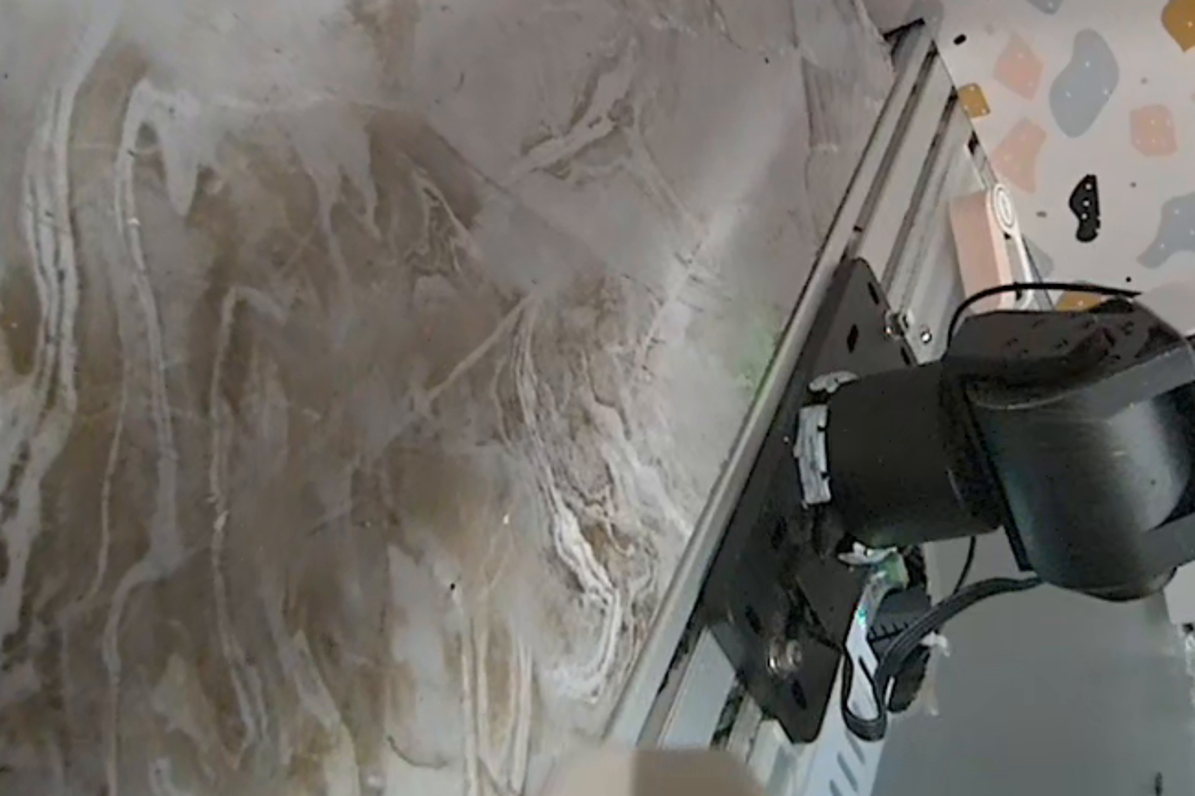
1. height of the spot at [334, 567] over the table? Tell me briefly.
It's 0.0 centimetres up.
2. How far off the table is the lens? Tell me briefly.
It's 24.8 centimetres up.
